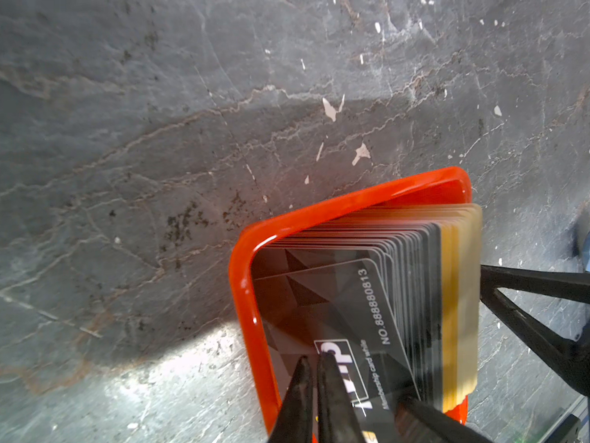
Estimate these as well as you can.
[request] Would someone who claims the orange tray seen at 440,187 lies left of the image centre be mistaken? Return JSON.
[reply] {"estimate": "yes"}
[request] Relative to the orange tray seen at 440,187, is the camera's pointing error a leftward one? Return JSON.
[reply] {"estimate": "yes"}
